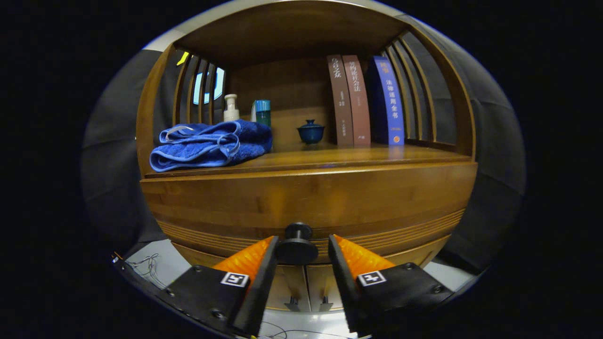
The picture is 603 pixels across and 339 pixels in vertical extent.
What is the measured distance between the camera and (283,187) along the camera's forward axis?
0.138 metres

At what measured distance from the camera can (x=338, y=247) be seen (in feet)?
0.372

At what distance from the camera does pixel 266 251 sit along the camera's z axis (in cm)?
11.0

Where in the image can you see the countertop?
(358, 157)

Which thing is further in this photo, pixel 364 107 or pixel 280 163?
pixel 364 107

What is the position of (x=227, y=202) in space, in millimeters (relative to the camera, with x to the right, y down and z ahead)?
(-81, 32, 145)

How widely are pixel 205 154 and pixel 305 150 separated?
15.1 cm

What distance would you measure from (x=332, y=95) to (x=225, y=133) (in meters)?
0.241

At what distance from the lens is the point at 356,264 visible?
85mm

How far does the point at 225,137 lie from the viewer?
0.509 feet

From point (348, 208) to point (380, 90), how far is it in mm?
316

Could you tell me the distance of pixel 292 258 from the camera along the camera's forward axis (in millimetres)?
120

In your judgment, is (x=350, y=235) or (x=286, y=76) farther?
(x=286, y=76)

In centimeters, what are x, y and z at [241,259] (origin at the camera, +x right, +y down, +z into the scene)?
(-4.8, 7.3, 9.3)

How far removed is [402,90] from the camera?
10.66 inches

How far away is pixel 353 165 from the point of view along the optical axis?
0.138 m

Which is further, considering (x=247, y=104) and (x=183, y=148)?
(x=247, y=104)

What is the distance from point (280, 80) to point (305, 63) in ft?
0.372
